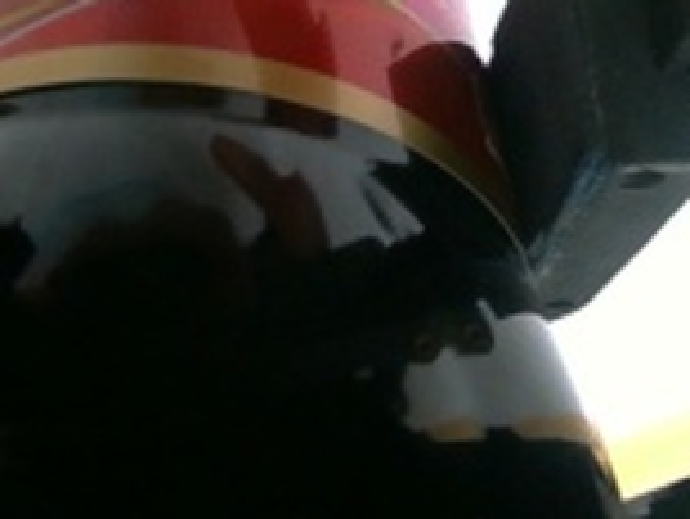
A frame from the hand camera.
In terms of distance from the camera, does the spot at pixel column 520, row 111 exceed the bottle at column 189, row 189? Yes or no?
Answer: Yes.
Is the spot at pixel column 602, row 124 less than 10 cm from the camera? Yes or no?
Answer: Yes.
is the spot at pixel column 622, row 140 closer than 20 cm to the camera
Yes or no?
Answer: Yes.
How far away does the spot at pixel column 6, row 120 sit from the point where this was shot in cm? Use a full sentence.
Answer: The camera is separated from the spot at pixel column 6, row 120 by 6.8 cm.
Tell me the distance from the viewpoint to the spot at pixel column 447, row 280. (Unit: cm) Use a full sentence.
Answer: The depth of the spot at pixel column 447, row 280 is 6.8 cm.
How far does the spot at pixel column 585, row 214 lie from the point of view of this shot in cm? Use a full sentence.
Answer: Relative to the camera, the spot at pixel column 585, row 214 sits at a depth of 8.5 cm.
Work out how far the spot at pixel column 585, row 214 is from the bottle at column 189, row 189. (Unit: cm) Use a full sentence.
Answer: The estimated distance from the bottle at column 189, row 189 to the spot at pixel column 585, row 214 is 3.9 cm.
